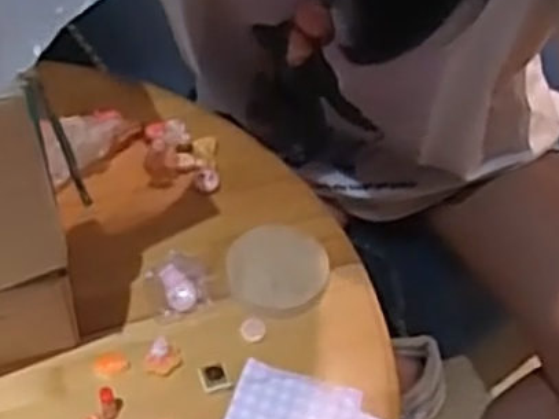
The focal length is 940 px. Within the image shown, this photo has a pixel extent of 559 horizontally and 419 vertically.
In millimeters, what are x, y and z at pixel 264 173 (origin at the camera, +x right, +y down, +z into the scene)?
(-12, -26, 706)

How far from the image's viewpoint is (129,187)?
0.690 metres

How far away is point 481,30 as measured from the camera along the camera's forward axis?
2.027ft

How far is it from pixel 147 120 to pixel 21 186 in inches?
11.42

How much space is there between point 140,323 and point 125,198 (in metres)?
0.108

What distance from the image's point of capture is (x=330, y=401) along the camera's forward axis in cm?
59.0

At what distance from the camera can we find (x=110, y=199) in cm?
68.2

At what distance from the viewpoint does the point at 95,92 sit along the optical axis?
0.739 metres

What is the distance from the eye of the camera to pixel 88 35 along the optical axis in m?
1.034

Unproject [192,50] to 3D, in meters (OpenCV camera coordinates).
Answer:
(-0.072, -0.131, 0.788)

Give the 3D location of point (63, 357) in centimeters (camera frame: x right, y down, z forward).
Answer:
(-13.9, 9.6, 60.0)

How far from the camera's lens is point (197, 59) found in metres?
0.795

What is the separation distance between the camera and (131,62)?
1.046 m

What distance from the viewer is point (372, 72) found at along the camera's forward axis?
67.6 cm
